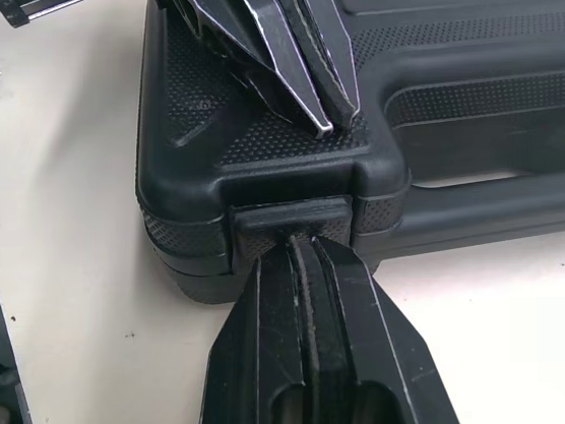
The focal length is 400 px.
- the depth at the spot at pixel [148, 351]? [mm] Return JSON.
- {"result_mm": 126}
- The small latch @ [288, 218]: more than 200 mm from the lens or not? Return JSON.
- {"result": false}
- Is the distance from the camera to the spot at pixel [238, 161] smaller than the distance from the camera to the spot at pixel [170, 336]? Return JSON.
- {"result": true}
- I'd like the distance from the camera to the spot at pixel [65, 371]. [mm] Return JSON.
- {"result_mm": 122}
